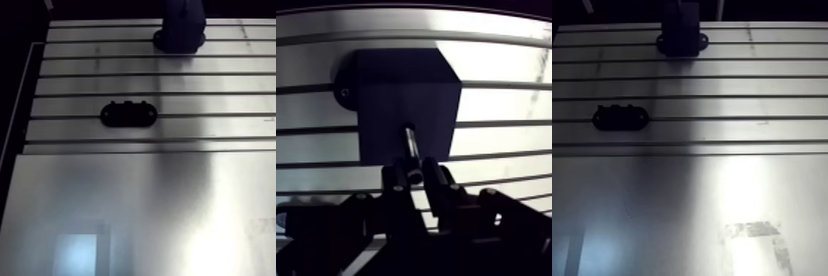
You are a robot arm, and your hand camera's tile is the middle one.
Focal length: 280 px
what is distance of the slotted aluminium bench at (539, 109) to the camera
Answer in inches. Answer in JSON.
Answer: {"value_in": 12.3}
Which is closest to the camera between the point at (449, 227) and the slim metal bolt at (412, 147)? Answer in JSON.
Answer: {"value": "point at (449, 227)"}
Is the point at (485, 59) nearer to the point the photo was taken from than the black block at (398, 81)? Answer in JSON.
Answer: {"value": false}
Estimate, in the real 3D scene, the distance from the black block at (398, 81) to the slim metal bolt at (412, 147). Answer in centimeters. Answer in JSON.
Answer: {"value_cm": 4.6}
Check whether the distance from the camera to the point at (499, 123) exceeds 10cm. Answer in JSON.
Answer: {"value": true}
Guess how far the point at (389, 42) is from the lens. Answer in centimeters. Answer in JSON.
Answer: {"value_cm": 23.6}
